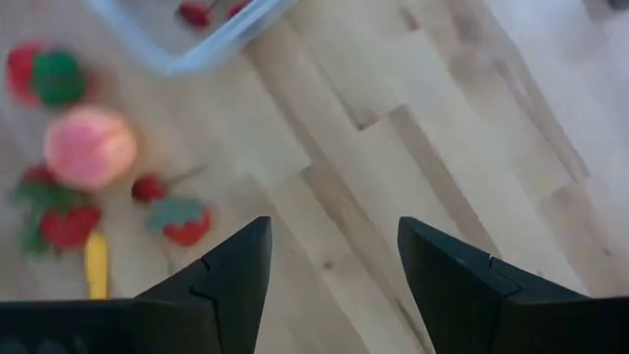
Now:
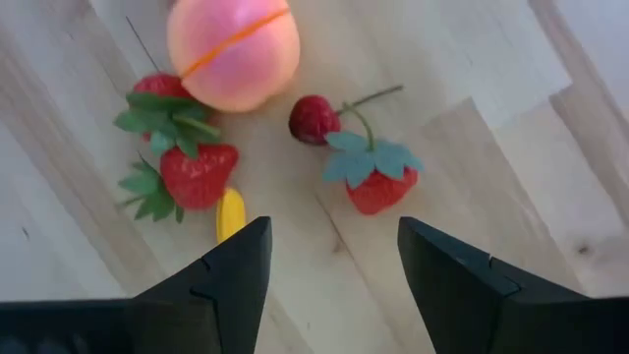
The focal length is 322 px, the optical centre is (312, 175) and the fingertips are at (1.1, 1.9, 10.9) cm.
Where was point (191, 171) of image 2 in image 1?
[64, 223]
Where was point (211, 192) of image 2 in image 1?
[80, 237]
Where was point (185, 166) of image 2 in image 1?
[60, 220]
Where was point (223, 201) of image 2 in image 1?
[87, 244]
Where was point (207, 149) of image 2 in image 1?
[76, 210]
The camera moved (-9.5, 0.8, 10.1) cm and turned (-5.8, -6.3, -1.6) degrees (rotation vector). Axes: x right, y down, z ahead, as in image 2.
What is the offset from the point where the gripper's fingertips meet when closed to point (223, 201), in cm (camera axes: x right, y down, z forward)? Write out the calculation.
Same point in image 1: (87, 244)
Lens distortion: small
Without the rotation = (87, 244) rotated by (5.8, 6.3, 1.6) degrees = (138, 202)
Shift in x = 138 − 223 = -85 px
Pixels from centre = 138 − 312 = -174 px
Depth = (focal length × move right − pixels from centre × move ahead) ÷ shift = (322 × (-9.5) − (-174) × 10.1) ÷ (-85) = (-3059 − (-1757.4)) ÷ (-85) = -1301.6 ÷ (-85) = 15.3 cm
Right of the camera = (x − centre x) × depth ÷ focal length = (223 − 312) × 15.3 ÷ 322 = -4.2 cm
Down from the camera = (y − centre y) × depth ÷ focal length = (201 − 175) × 15.3 ÷ 322 = 1.2 cm
Offset = (right, down, depth) − fingertips = (-4.2, 1.2, 15.3) − (1.1, 1.9, 10.9) = (-5.3, -0.7, 4.4) cm
Between the fingers? no
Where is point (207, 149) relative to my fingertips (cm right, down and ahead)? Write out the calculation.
Same point in image 1: (76, 210)
Lens distortion: small
Without the rotation = (76, 210) rotated by (5.8, 6.3, 1.6) degrees = (127, 170)
Shift in x = 127 − 207 = -80 px
Pixels from centre = 127 − 312 = -185 px
Depth = (focal length × move right − pixels from centre × move ahead) ÷ shift = (322 × (-9.5) − (-185) × 10.1) ÷ (-80) = (-3059 − (-1868.5)) ÷ (-80) = -1190.5 ÷ (-80) = 14.9 cm
Right of the camera = (x − centre x) × depth ÷ focal length = (207 − 312) × 14.9 ÷ 322 = -4.9 cm
Down from the camera = (y − centre y) × depth ÷ focal length = (149 − 175) × 14.9 ÷ 322 = -1.2 cm
Offset = (right, down, depth) − fingertips = (-4.9, -1.2, 14.9) − (1.1, 1.9, 10.9) = (-6.0, -3.1, 4.0) cm
Between the fingers? no
